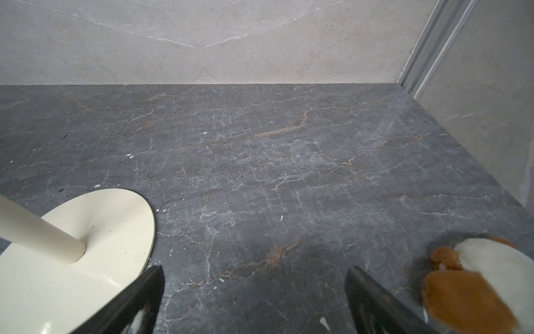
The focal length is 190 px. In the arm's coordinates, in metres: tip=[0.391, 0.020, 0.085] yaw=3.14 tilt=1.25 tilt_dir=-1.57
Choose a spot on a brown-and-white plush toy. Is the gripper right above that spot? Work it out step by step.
Brown-and-white plush toy: at (476, 283)
Going straight down, the gripper lands at: (259, 307)
Offset right in the picture ~ 0.156 m
Offset up in the picture ~ 0.009 m
Picture right, in the arm's axes = (cos(yaw), sin(yaw)) = (cos(3.14), sin(3.14)) = (-1.000, 0.002)
Picture up, in the arm's axes = (-sin(yaw), cos(yaw)) = (-0.002, -1.000)
Move = offset right * picture right + offset up * picture up = 0.156 * (-1.000, 0.002) + 0.009 * (-0.002, -1.000) = (-0.156, -0.009) m
New position = tip + move = (0.391, 0.020) + (-0.156, -0.009) = (0.235, 0.011) m
Length of the move = sqrt((-0.156)**2 + (-0.009)**2) = 0.156 m
Lined up (within 0.02 m)? 0.156 >= 0.02, so no
